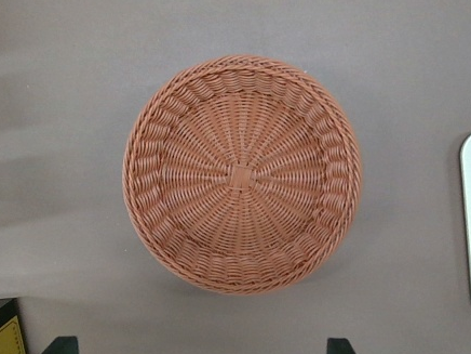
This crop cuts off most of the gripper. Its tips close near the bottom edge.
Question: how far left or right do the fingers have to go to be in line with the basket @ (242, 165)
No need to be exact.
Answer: 2 centimetres to the right

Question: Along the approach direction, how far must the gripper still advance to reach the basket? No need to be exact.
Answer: 40 centimetres

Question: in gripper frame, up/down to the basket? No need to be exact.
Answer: 4 centimetres up

